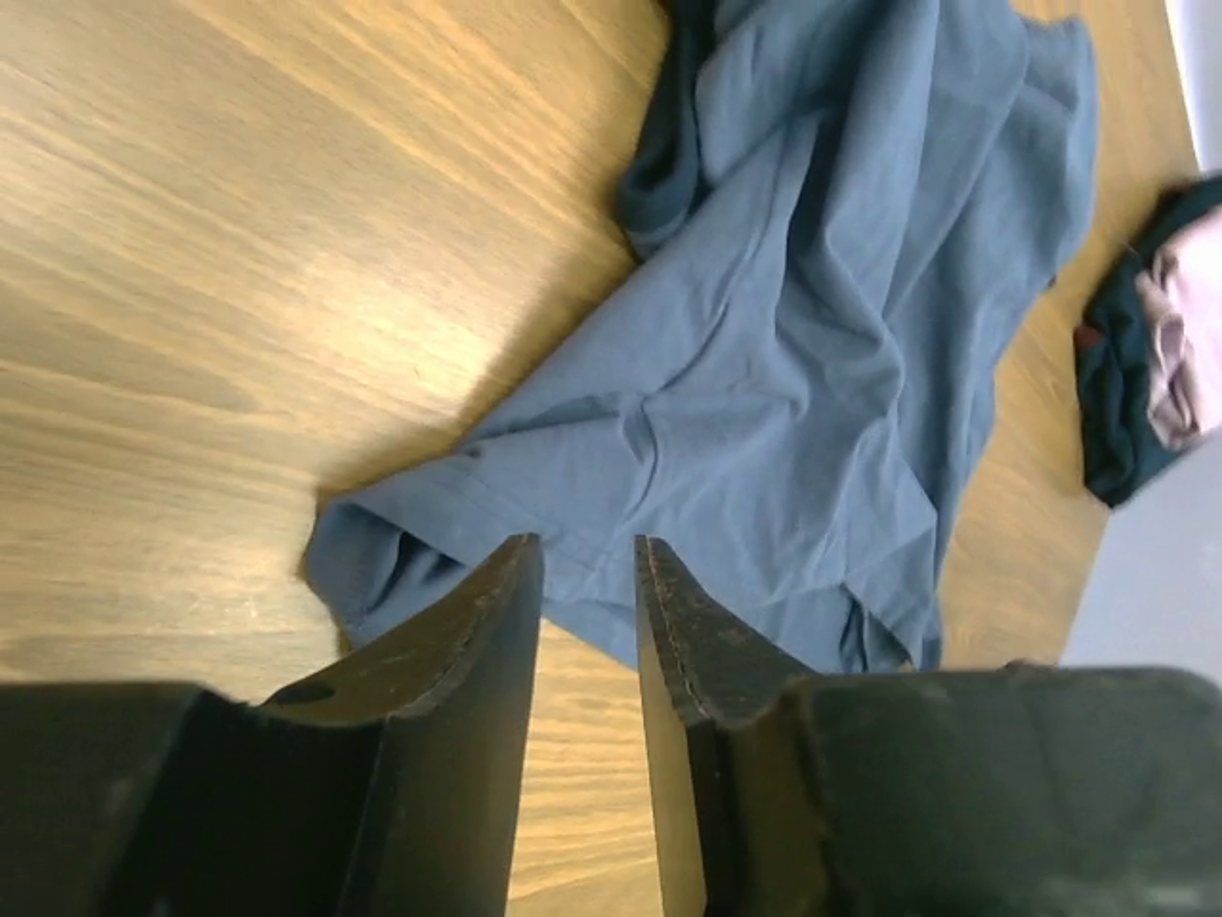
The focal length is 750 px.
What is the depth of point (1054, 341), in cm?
56.5
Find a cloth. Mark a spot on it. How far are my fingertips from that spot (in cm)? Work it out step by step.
Where the fingertips would meet: pixel (586, 550), depth: about 14.9 cm
Cloth: pixel (1180, 285), depth: about 57.6 cm
Forward = object depth - fingertip depth = 57.6 - 14.9 = 42.7 cm
Right of the fingertips: about 44.6 cm
Down from the fingertips: about -15.9 cm
Total distance = sqrt(forward^2 + right^2 + down^2) = sqrt(42.7^2 + 44.6^2 + (-15.9)^2) = 63.8 cm
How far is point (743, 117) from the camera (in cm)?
24.7
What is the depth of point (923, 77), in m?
0.255
